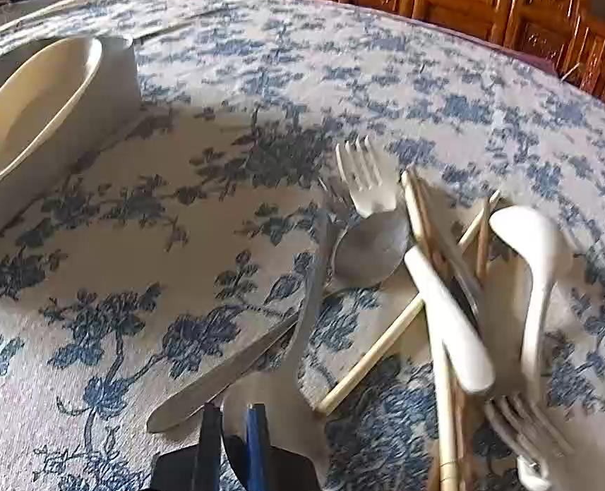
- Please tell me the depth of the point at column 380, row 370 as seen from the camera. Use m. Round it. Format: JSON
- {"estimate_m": 0.16}
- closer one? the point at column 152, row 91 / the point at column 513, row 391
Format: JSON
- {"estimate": "point at column 513, row 391"}
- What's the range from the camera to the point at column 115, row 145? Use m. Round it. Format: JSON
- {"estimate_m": 0.26}
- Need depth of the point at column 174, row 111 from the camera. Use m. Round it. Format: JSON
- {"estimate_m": 0.30}
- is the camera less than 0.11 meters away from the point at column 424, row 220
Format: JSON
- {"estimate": false}
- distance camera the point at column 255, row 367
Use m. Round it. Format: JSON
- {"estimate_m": 0.16}
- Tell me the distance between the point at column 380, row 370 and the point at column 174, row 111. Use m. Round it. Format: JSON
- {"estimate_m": 0.23}
